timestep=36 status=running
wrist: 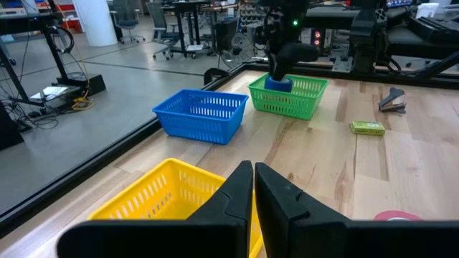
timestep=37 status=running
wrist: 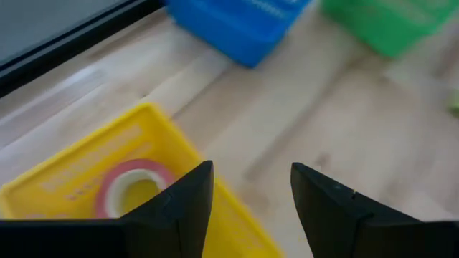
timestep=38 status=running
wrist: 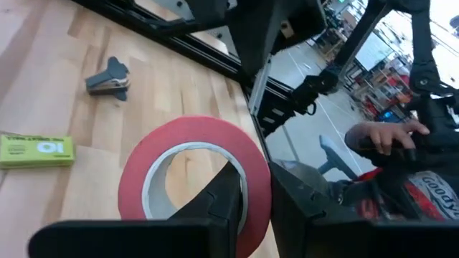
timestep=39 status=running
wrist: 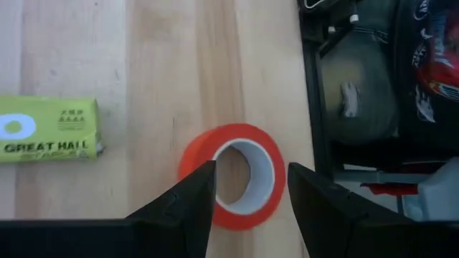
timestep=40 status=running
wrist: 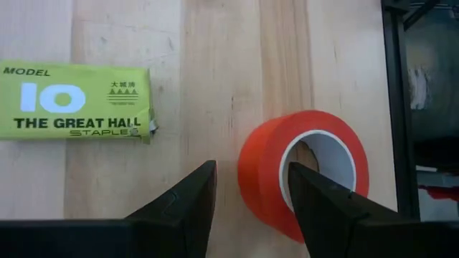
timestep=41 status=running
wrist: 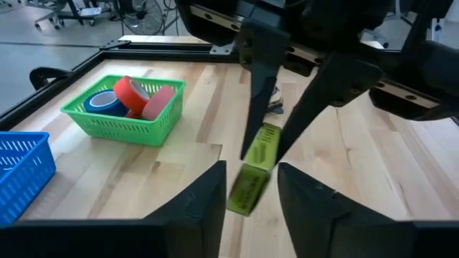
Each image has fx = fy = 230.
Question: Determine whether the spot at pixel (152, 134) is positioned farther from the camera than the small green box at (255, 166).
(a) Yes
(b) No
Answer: a

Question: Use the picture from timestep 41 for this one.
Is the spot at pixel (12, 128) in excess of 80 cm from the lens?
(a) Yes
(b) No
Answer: b

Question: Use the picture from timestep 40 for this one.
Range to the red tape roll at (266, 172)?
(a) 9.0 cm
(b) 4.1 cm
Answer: a

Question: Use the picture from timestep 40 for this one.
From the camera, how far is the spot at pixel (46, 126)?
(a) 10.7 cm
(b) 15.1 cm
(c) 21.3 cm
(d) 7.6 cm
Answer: d

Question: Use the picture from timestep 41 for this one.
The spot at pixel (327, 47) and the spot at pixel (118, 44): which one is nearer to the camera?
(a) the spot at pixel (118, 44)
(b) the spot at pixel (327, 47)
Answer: b

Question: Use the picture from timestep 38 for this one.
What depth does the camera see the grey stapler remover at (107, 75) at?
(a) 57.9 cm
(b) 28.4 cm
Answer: b

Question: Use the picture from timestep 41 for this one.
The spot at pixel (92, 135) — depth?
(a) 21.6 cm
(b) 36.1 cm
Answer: b

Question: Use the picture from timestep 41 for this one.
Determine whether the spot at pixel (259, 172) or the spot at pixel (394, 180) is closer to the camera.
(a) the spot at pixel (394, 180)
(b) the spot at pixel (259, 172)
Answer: b

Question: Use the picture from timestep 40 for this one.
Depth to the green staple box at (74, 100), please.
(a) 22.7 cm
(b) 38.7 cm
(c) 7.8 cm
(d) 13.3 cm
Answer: c

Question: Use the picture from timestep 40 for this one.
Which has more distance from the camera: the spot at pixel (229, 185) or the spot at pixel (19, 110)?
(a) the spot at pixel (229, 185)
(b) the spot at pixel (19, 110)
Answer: a

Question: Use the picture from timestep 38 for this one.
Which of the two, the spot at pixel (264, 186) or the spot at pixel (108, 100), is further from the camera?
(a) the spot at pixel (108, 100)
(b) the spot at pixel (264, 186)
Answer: a

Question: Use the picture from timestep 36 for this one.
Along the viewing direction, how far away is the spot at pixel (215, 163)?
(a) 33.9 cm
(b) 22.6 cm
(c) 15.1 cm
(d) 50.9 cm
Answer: a

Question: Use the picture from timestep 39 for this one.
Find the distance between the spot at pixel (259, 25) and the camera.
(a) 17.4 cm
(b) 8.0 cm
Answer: a

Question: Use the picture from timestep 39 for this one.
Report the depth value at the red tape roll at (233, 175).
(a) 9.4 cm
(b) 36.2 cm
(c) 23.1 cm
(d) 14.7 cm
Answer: d

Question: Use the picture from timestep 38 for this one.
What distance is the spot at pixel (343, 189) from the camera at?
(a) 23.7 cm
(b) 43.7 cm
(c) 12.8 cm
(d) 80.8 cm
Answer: d

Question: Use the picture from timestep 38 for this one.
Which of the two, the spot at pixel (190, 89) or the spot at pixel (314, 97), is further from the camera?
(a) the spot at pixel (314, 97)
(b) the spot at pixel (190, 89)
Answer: a

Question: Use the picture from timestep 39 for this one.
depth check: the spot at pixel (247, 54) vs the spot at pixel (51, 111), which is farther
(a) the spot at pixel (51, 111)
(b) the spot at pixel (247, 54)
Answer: b

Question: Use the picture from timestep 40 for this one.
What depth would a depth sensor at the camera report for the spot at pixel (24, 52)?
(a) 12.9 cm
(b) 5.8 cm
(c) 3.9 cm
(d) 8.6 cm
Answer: d

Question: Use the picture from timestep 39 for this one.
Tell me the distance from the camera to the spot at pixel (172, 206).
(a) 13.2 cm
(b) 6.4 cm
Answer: b

